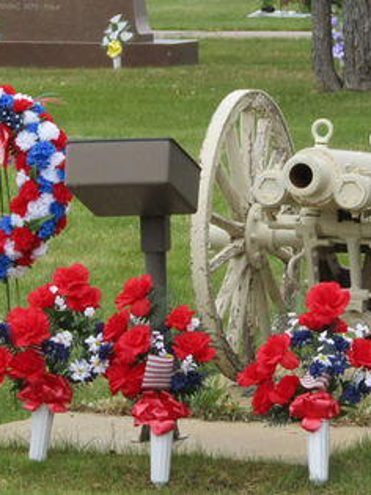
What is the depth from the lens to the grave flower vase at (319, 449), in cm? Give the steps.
Edges: (322, 423), (322, 483)
Actual size parallel to the image plane ≈ 20.9 cm
Size in pixels = 483 − 423 = 60 px
Focal length ≈ 2800 px
Distance from the camera = focal length × actual size ÷ size in pixels = 2800 × 20.9 ÷ 60 = 975.3 cm
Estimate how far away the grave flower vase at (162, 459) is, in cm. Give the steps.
Edges: (161, 435), (161, 486)
Actual size parallel to the image plane ≈ 17.7 cm
Size in pixels = 486 − 435 = 51 px
Distance from the camera = focal length × actual size ÷ size in pixels = 2800 × 17.7 ÷ 51 = 971.8 cm
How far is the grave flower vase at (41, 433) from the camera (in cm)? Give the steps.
Edges: (43, 405), (38, 461)
Actual size parallel to the image plane ≈ 20.6 cm
Size in pixels = √((43 − 38)² + (461 − 405)²) = 56 px
Distance from the camera = focal length × actual size ÷ size in pixels = 2800 × 20.6 ÷ 56 = 1030.0 cm
